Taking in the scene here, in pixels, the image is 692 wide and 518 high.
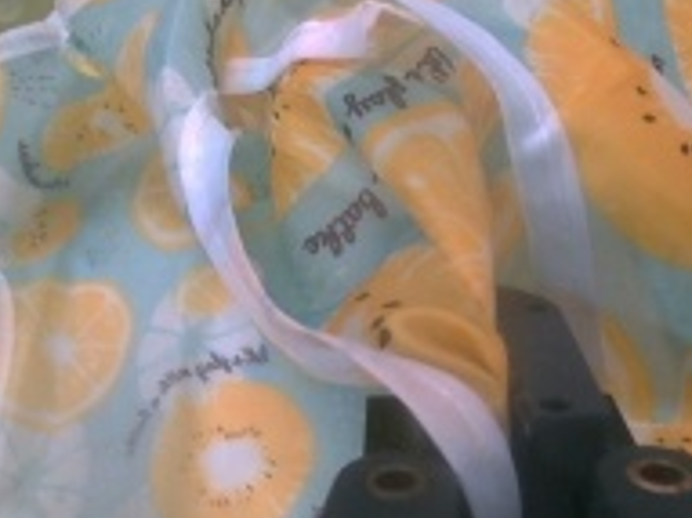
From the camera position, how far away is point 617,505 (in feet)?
0.209

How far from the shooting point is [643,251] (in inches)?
5.89

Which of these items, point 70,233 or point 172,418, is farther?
point 70,233

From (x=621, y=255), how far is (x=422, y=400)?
0.083 meters

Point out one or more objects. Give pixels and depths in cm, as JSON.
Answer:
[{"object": "white strap", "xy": [465, 418], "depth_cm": 8.2}]

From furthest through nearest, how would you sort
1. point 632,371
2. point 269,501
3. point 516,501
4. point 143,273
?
point 143,273 → point 269,501 → point 632,371 → point 516,501

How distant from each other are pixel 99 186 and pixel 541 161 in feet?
0.553

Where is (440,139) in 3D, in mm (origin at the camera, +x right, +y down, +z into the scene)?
(16, -20, 133)

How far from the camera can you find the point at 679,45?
223mm

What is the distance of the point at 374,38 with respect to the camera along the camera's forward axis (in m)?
0.155

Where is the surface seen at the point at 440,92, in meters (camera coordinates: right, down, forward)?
(0.018, -0.030, 0.145)

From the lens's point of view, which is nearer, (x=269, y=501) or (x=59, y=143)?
(x=269, y=501)

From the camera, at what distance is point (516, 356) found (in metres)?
0.091

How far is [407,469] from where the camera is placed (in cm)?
7.3

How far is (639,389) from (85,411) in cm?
15.6

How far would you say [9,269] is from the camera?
268mm

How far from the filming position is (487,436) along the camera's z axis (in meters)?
0.081
